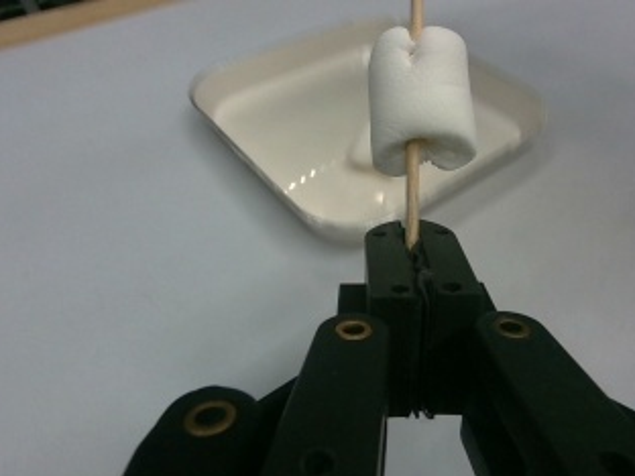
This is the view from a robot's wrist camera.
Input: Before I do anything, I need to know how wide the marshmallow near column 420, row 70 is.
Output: 2.5 cm
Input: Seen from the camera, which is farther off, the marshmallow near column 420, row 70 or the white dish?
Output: the white dish
